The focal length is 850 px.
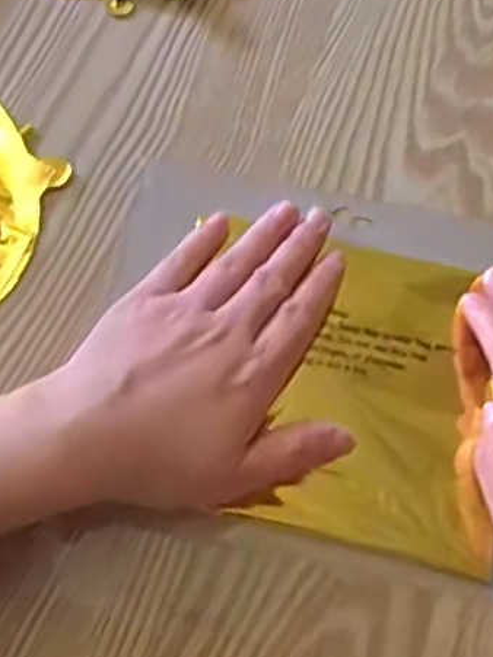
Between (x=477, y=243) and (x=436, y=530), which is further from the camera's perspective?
(x=477, y=243)

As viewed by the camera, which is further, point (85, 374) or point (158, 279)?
point (158, 279)

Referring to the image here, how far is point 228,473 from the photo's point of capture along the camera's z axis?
336 millimetres

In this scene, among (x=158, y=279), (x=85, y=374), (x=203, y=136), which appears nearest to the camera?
(x=85, y=374)

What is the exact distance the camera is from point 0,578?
1.111ft

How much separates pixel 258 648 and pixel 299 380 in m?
0.10

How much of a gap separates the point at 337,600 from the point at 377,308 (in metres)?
0.12

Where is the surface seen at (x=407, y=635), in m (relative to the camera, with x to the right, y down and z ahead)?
(0.061, 0.116, 0.346)

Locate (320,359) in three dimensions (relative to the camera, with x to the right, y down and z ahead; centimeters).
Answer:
(3.1, 1.2, 37.1)

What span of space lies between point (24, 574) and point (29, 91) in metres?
0.23

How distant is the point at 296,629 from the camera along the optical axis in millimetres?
344

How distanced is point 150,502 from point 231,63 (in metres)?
0.22

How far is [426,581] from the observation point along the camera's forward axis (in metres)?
0.35

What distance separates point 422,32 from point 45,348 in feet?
0.83

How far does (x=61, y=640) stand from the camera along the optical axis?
335 mm

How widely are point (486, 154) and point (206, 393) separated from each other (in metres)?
0.19

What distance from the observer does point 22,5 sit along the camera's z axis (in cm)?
42.6

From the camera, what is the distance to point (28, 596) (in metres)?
0.34

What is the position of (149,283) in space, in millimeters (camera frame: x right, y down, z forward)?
(-42, -20, 367)

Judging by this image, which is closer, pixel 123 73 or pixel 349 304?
pixel 349 304

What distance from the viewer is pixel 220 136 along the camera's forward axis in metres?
0.41

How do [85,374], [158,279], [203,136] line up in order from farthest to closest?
1. [203,136]
2. [158,279]
3. [85,374]

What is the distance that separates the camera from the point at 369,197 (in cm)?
40.4
